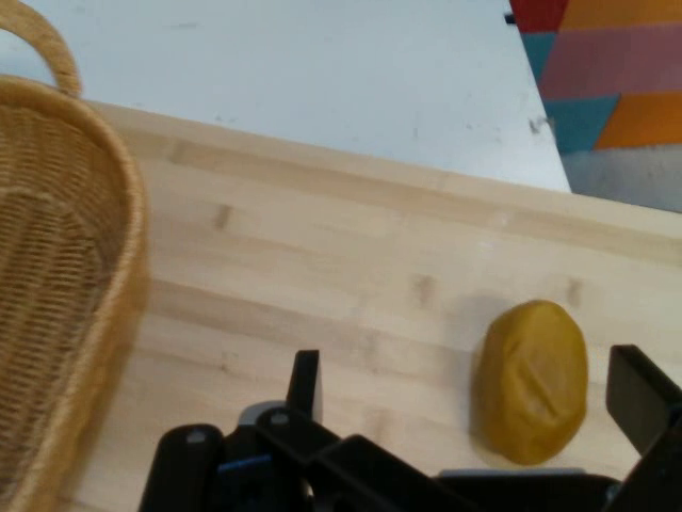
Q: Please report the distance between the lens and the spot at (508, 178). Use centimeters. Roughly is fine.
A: 50 centimeters
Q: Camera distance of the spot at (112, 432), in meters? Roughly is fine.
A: 0.39 meters
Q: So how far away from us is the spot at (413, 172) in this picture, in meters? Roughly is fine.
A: 0.49 meters
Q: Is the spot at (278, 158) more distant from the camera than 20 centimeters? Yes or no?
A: yes
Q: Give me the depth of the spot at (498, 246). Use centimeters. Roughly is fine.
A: 45 centimeters
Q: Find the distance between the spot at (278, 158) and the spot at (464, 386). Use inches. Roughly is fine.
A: 9 inches
